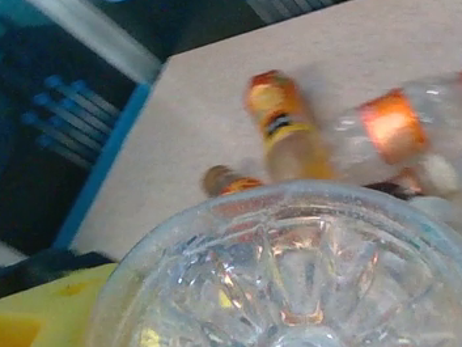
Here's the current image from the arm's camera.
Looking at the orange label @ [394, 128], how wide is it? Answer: 43mm.
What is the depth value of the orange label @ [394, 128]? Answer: 438mm.
